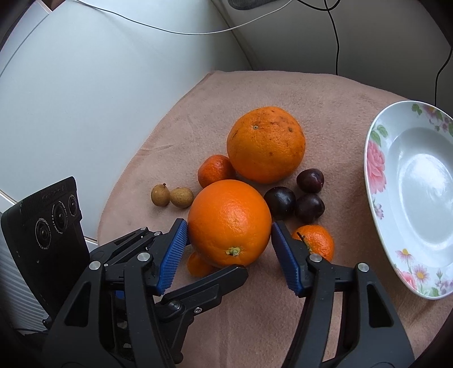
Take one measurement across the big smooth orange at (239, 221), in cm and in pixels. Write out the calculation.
Real size ≈ 5.6 cm
Edges: (188, 226), (272, 219)
Size in the image = √((272 - 188)² + (226 - 219)²) = 84 px
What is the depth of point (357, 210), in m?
0.113
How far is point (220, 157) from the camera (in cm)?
17.8
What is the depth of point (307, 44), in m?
0.263
